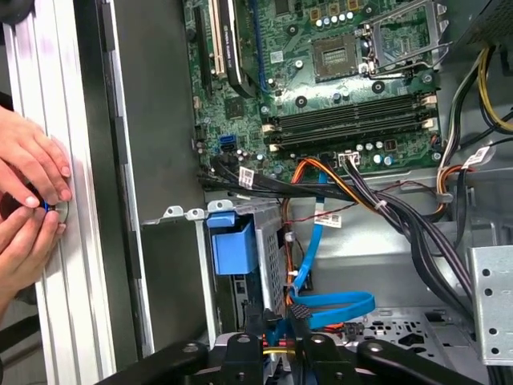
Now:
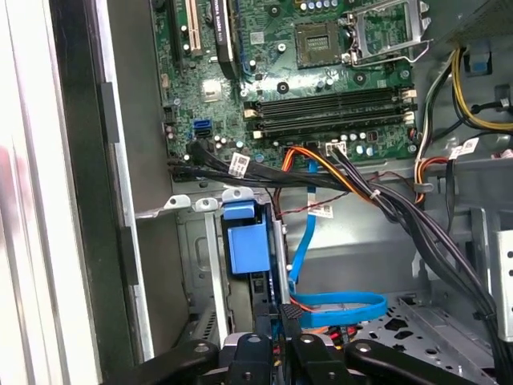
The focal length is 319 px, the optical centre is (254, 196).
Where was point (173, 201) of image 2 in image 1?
[170, 211]
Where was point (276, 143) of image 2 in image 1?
[292, 154]
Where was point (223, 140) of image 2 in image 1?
[244, 153]
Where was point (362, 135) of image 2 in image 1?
[379, 144]
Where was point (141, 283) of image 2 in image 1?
[143, 277]
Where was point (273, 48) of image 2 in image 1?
[292, 65]
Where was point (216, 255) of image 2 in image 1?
[205, 258]
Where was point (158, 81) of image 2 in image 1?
[192, 103]
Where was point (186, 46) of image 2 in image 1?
[213, 71]
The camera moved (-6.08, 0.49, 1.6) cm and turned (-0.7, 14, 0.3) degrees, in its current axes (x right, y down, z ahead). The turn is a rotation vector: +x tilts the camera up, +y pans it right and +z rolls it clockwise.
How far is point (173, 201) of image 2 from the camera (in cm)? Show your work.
Same point in image 1: (170, 211)
Lens distortion: small
With the camera's turn undone = (170, 211) rotated by (0.7, -14, -0.3) degrees = (79, 209)
Disparity in x = 79 - 173 = -94 px
Pixels from centre = 79 - 254 = -175 px
Depth = (focal length * move right - pixels from centre * move ahead) / disparity = (319 * (-6.08) - (-175) * 1.6) / (-94) = (-1939.52 - (-280)) / (-94) = -1659.52 / (-94) = 17.7 cm
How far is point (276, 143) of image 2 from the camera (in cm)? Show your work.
Same point in image 1: (292, 154)
Lens distortion: small
With the camera's turn undone = (292, 154) rotated by (0.7, -14, -0.3) degrees = (213, 150)
Disparity in x = 213 - 276 = -63 px
Pixels from centre = 213 - 254 = -41 px
Depth = (focal length * move right - pixels from centre * move ahead) / disparity = (319 * (-6.08) - (-41) * 1.6) / (-63) = (-1939.52 - (-65.6)) / (-63) = -1873.92 / (-63) = 29.7 cm
